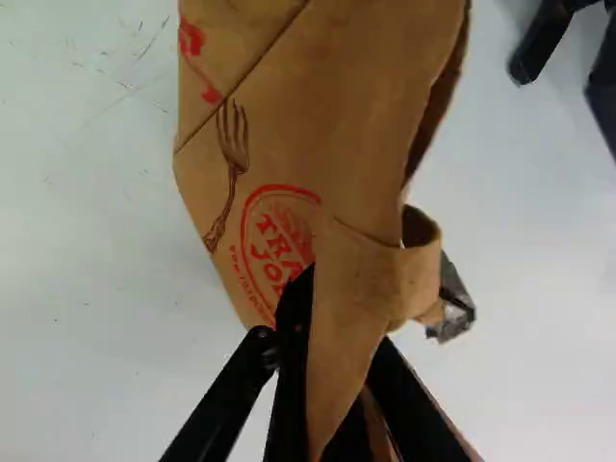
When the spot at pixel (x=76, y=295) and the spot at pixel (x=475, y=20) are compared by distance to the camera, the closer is the spot at pixel (x=76, y=295).
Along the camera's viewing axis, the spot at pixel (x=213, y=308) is 338 mm out.
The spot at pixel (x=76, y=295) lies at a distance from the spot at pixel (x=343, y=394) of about 359 mm.
